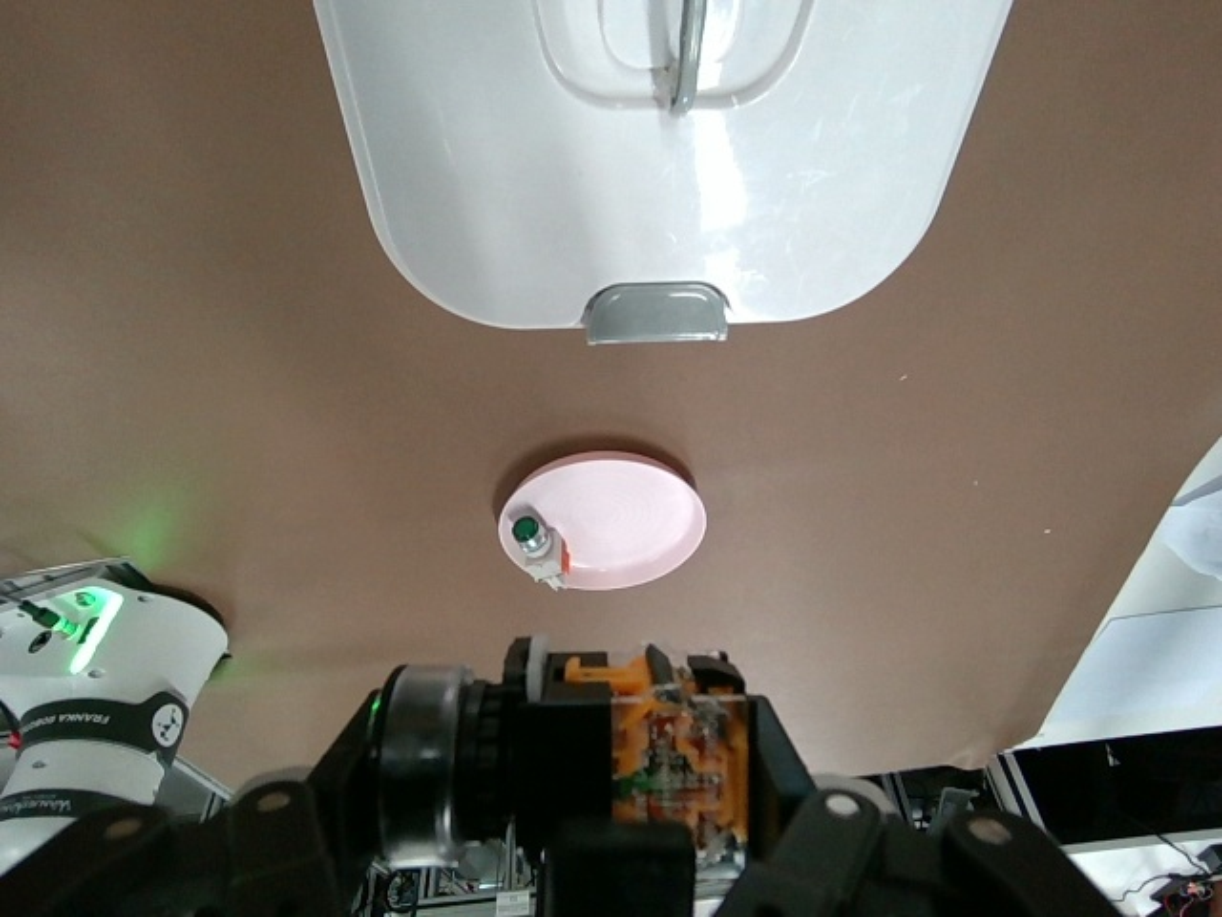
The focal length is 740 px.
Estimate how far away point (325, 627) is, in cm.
76.9
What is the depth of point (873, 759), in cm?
111.7
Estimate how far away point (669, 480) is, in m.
0.62
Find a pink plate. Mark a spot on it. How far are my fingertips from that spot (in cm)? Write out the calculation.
Where the fingertips would meet: at (570, 746), depth ≈ 16.4 cm
Pink plate: at (625, 514), depth ≈ 65.0 cm
Forward = object depth − fingertip depth = 65.0 − 16.4 = 48.6 cm
Right of the fingertips ≈ 1.7 cm
Down from the fingertips ≈ -2.0 cm
Total distance = √(forward² + right² + down²) = √(48.6² + 1.7² + (-2.0)²) = 48.7 cm
